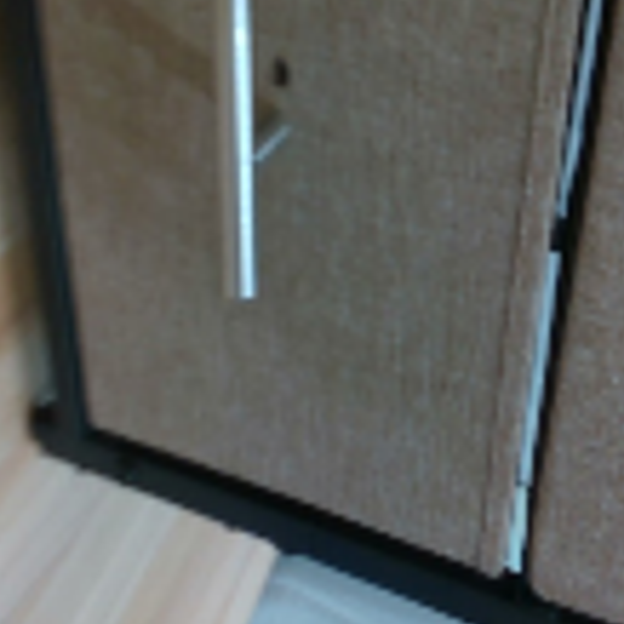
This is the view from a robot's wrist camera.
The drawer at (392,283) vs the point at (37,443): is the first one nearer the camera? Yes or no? yes
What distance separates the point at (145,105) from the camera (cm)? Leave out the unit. 26.2
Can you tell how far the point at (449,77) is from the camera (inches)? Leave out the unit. 8.7
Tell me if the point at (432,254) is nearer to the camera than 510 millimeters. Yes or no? yes
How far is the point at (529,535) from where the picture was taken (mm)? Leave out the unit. 268
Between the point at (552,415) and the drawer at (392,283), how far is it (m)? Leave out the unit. 0.066
